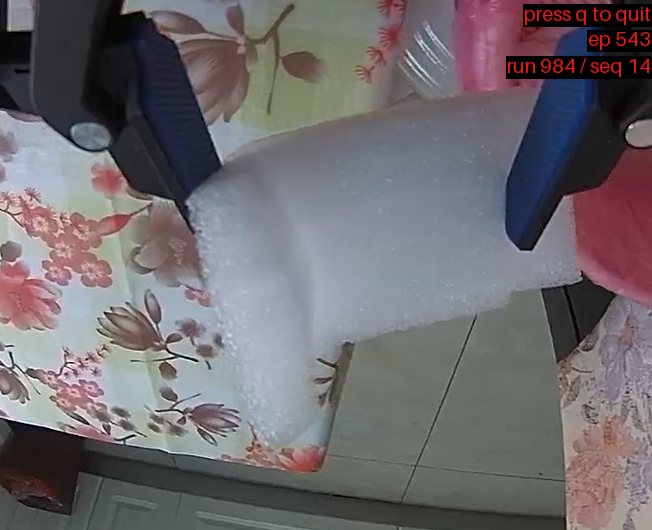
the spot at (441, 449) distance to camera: 1478 mm
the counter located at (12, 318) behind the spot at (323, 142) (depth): 284 mm
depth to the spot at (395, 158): 114 mm
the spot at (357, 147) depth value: 115 mm
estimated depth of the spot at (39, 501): 1470 mm
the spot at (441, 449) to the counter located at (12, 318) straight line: 1327 mm
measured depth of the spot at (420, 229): 116 mm
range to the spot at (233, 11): 244 mm
